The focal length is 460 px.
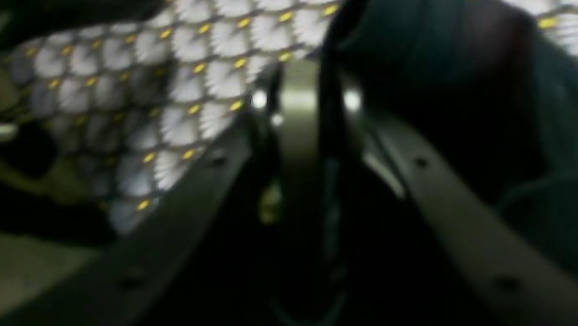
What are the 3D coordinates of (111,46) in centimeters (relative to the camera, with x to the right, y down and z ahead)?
(-11.6, -7.7, 30.8)

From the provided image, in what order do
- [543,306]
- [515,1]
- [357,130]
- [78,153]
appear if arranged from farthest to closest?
[78,153] > [515,1] > [357,130] > [543,306]

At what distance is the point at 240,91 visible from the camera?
10.51 inches

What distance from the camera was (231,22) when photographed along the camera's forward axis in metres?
0.279

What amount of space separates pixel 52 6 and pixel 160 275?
0.209m

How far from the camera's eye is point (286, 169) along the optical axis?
0.312ft

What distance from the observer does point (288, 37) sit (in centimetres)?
26.3

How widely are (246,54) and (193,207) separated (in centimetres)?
20.7

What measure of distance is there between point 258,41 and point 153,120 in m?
0.079

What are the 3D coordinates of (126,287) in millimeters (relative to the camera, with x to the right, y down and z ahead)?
(-20, 15, 61)

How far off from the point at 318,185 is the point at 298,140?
0.010 meters

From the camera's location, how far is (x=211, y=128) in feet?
0.881

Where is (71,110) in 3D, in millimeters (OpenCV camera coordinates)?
(-139, -35, 307)

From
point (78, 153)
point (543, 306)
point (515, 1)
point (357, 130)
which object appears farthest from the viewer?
point (78, 153)

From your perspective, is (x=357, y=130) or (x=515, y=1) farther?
(x=515, y=1)

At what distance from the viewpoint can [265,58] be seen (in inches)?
10.42

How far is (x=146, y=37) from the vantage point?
0.299 m

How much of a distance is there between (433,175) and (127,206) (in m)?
0.231

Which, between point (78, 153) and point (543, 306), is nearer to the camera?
point (543, 306)

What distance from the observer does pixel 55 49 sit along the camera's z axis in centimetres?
32.5

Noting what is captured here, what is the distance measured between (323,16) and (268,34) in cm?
3.4

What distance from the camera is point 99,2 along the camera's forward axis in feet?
0.772

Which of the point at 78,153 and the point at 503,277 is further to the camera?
the point at 78,153
